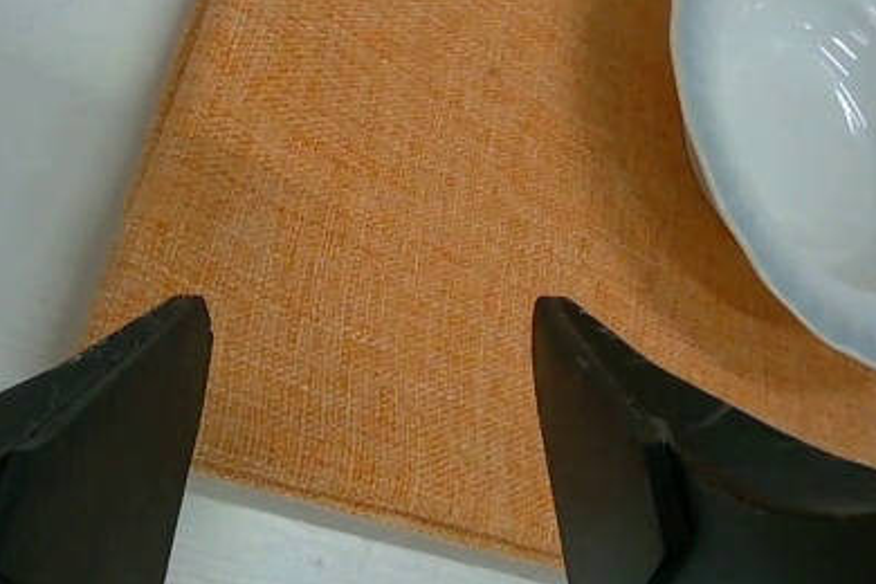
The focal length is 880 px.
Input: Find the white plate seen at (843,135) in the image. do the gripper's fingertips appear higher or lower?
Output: Lower.
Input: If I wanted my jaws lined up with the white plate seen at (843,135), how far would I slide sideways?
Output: Right 18 centimeters.
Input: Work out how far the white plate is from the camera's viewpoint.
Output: Roughly 35 centimeters.
